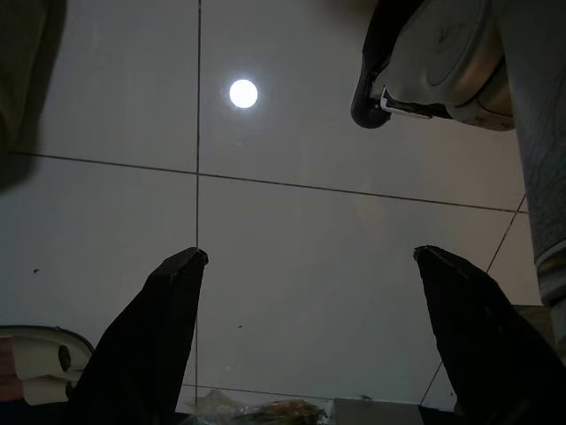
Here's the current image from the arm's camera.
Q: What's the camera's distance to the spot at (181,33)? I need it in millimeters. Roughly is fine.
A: ~493 mm.
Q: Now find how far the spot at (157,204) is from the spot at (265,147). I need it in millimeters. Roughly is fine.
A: ~208 mm.
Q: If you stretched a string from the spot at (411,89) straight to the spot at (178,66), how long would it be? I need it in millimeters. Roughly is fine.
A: ~382 mm.
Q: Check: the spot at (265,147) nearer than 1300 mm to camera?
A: Yep.
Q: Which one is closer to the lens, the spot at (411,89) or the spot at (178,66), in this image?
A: The spot at (411,89).
